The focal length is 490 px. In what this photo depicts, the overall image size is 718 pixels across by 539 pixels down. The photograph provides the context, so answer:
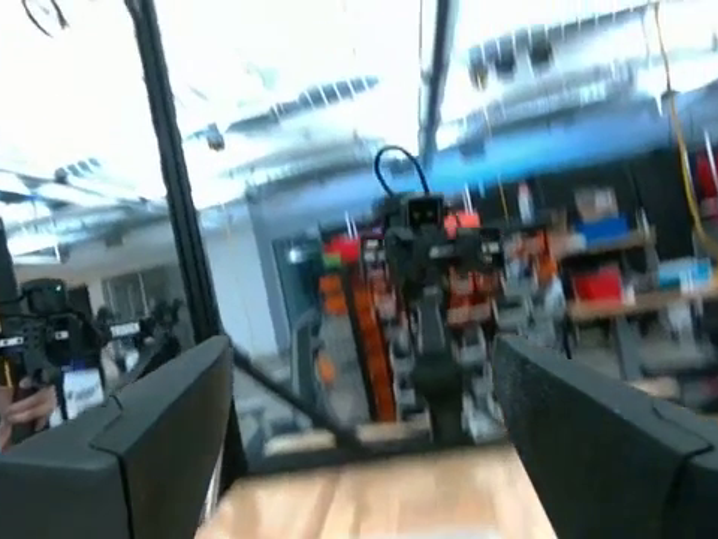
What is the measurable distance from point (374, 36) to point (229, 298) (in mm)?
2473

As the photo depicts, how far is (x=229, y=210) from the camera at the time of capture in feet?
14.562

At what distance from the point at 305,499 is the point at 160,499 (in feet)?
2.223

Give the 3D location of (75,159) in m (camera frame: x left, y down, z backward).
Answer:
(2.289, -0.889, -3.694)

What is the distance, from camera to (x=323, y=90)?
3.733 metres

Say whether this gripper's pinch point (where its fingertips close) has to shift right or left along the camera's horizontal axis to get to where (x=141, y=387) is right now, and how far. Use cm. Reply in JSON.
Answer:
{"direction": "left", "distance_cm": 3.6}

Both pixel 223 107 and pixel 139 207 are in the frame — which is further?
pixel 139 207

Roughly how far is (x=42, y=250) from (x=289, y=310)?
7.372 ft

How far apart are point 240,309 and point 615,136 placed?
11.040ft

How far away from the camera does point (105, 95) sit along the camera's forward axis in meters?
3.169

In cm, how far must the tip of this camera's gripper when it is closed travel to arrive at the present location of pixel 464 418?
71.2

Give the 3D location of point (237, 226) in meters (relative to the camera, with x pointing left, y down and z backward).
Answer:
(1.138, -0.395, -4.414)

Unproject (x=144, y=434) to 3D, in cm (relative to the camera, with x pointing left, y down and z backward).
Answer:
(2.9, 2.2, -6.2)

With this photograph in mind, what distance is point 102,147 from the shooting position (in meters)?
3.655

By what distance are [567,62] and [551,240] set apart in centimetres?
227.2

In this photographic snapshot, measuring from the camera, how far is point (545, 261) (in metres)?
2.143

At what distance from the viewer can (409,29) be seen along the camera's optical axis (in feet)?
11.120

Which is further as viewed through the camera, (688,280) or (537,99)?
(537,99)

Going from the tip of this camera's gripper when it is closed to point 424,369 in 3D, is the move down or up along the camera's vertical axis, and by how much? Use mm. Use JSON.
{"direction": "down", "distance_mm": 129}

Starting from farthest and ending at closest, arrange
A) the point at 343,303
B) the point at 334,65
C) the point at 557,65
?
the point at 557,65, the point at 334,65, the point at 343,303

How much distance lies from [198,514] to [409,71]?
400.2 cm

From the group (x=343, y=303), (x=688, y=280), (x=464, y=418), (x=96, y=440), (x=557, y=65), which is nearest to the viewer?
(x=96, y=440)

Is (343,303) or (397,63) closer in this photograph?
(343,303)

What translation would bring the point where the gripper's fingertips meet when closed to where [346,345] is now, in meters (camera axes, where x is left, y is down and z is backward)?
(0.079, 0.413, -2.661)

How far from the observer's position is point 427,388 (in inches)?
29.23

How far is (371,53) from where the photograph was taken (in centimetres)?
350.7

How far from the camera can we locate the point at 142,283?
13.904 feet
